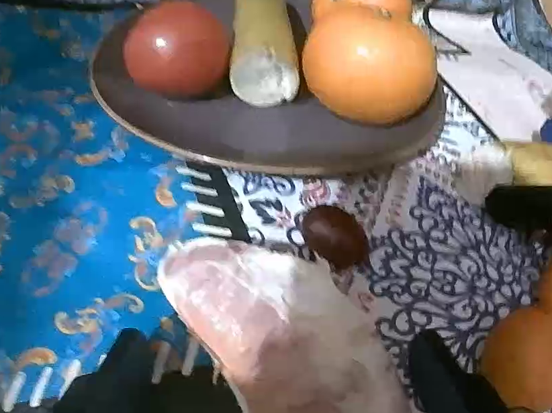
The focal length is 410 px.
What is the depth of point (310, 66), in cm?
18.5
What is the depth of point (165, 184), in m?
0.168
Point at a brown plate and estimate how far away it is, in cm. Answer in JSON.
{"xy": [266, 137], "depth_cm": 18.7}
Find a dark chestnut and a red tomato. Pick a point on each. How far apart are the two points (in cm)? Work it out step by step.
Dark chestnut: pixel (334, 237), depth ≈ 14.9 cm
Red tomato: pixel (176, 46), depth ≈ 16.5 cm
Offset across the image ≈ 10.5 cm
Depth offset = 16.5 − 14.9 = 1.6 cm
Straight-line distance = √(offset across the image² + depth offset²) = √(10.5² + 1.6²) = 10.6 cm
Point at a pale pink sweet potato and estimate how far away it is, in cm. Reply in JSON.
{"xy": [313, 398], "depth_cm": 11.1}
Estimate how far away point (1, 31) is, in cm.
17.8
